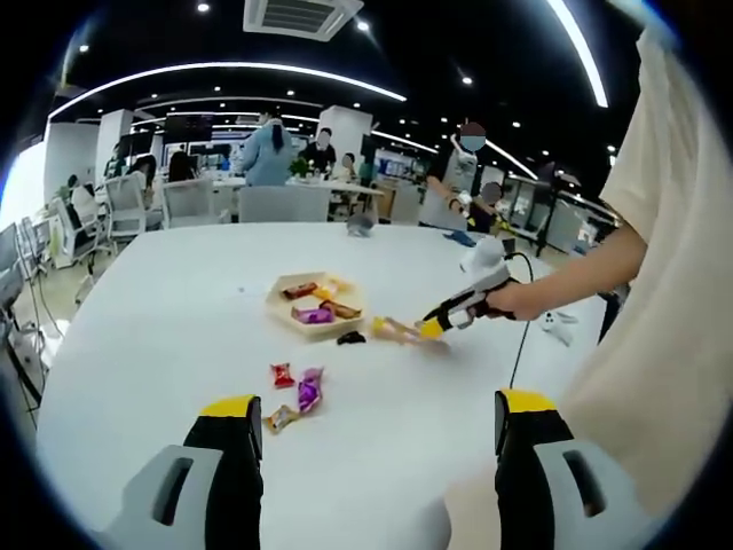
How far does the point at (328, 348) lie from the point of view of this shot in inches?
16 inches

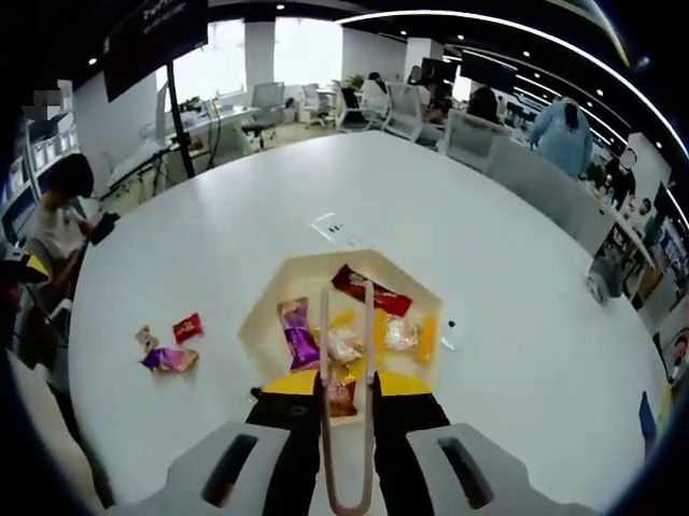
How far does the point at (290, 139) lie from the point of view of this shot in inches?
124 inches

